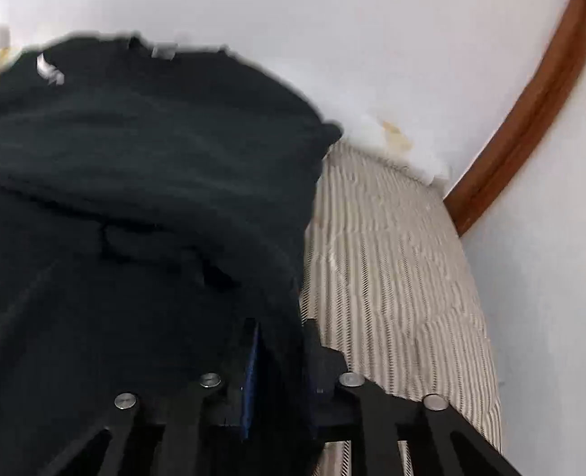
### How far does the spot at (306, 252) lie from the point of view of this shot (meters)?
0.18 meters

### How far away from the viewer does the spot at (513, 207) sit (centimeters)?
33 centimeters

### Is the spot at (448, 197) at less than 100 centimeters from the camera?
yes

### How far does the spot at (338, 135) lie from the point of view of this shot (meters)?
0.32 meters

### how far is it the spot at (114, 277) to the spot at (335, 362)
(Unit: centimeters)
12 centimeters

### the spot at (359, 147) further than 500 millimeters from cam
no

